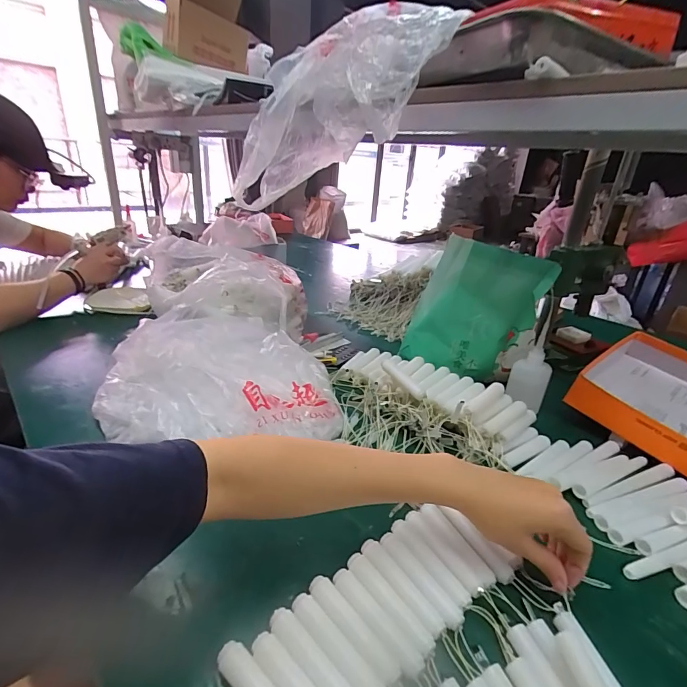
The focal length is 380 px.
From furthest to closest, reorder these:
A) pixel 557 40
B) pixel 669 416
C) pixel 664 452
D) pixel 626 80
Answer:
pixel 669 416 > pixel 664 452 > pixel 557 40 > pixel 626 80

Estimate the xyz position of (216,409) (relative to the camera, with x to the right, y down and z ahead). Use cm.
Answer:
(-16.7, 8.6, 50.0)

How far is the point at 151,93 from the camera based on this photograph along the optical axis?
950 millimetres

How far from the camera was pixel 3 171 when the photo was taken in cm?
80.9

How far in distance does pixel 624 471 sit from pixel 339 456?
40.0cm

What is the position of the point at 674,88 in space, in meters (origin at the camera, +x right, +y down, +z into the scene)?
(0.239, -0.184, 0.283)

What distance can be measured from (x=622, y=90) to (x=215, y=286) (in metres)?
0.62

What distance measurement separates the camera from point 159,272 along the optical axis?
861mm

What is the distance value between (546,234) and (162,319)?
2.336 feet

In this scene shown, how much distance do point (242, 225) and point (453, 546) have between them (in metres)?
0.96

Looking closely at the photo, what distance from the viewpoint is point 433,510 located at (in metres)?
0.41

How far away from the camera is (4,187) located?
2.719ft

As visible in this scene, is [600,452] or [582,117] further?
[600,452]

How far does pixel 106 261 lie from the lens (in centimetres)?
94.1

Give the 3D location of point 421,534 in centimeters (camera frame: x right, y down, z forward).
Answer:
(7.6, 18.7, 38.0)

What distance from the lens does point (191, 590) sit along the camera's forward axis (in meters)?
0.32

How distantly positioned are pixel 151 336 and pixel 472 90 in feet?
1.68

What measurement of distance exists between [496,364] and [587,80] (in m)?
0.40

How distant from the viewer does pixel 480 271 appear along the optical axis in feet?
1.89

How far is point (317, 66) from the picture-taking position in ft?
1.75

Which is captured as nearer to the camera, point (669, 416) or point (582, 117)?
point (582, 117)

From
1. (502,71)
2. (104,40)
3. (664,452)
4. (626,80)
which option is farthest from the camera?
(104,40)

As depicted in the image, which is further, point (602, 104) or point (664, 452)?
point (664, 452)
